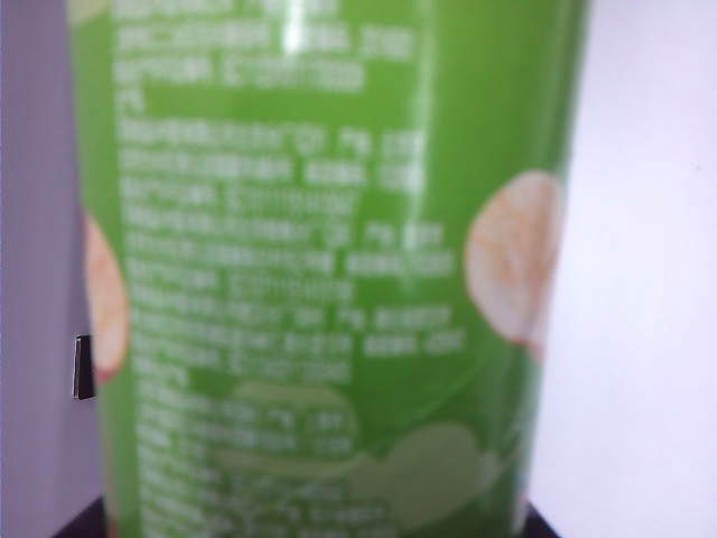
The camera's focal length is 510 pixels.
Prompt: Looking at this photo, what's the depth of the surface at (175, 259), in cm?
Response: I'd say 5.7 centimeters.

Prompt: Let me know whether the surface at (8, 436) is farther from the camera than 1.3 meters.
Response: No

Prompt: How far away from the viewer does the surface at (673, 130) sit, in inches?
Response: Somewhere near 9.9 inches.

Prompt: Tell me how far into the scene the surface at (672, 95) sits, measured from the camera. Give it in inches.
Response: I'd estimate 9.9 inches.

